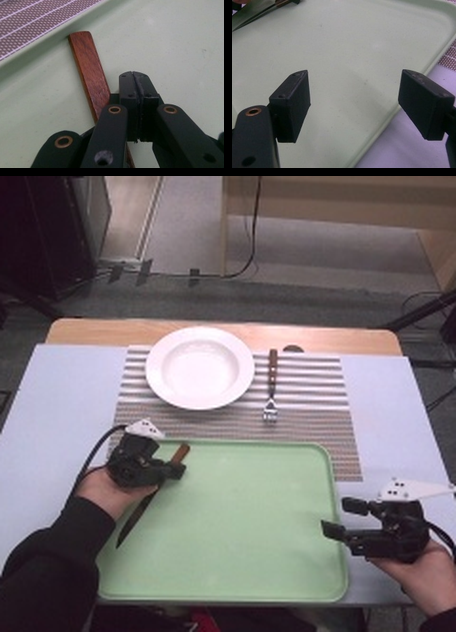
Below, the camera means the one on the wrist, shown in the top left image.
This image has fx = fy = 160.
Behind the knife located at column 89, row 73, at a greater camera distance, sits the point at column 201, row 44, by 1.9 inches.
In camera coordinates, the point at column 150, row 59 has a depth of 5.1 inches.
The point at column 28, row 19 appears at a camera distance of 4.7 inches.
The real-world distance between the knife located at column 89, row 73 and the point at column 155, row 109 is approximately 1.9 inches.
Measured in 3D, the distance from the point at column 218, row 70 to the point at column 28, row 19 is 6.6 inches.
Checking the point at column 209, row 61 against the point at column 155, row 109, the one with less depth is the point at column 155, row 109.
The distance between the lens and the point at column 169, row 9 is 6.3 inches.
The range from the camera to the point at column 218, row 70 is 5.8 inches.
